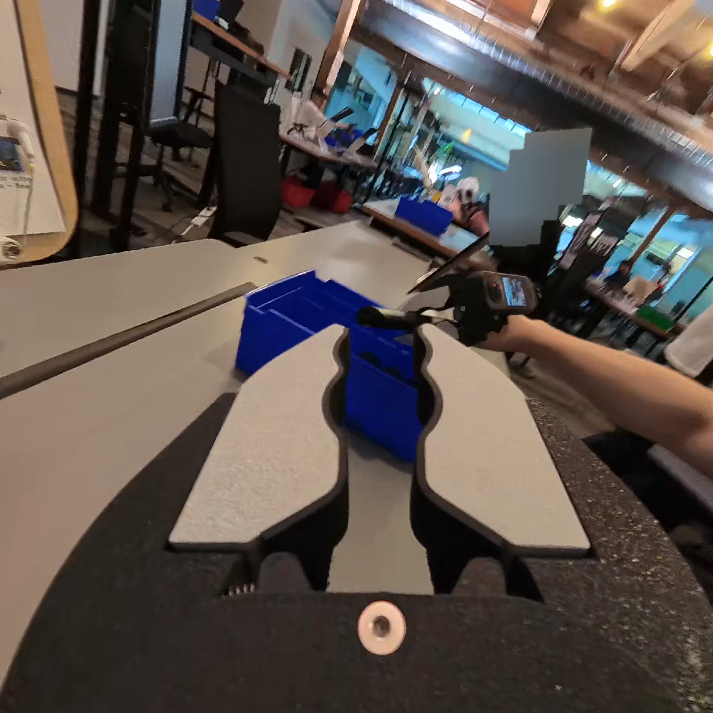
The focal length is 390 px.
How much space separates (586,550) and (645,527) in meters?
0.01

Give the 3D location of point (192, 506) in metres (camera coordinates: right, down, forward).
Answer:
(-0.028, 0.026, 0.070)

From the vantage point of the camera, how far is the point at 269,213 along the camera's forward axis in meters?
1.64

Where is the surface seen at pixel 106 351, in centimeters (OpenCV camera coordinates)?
(-27.3, -0.6, 45.6)

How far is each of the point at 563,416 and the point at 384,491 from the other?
2769mm

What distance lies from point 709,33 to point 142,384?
6095 mm

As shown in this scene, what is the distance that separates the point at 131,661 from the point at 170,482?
3.0 centimetres

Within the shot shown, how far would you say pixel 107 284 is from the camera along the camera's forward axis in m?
0.56

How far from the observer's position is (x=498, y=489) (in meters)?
0.07

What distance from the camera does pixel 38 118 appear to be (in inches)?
12.32

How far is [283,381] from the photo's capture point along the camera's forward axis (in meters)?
0.10

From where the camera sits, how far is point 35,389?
14.88 inches

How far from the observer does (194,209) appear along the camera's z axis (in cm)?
318.7

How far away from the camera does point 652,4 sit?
381.2 centimetres

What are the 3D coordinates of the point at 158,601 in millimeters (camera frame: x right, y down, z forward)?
(-27, 34, 57)

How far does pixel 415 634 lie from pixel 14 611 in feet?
1.00

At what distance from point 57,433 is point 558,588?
0.41 meters

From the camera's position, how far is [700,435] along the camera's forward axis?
0.42 meters
